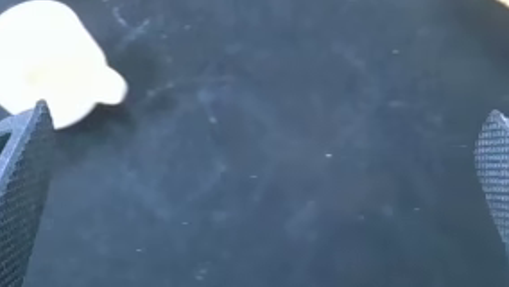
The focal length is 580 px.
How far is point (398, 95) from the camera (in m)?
0.261
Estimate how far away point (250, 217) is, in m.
0.258
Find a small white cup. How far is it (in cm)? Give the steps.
Pixel: (40, 60)
Edge pixels: (1, 15), (78, 119)
Apparent size = √((78 - 1)² + (119 - 15)²) = 129 px
Real size ≈ 6.2 cm
Depth = focal length · real size / apparent size = 580 · 6.2 / 129 = 27.9 cm
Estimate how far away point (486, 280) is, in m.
0.226
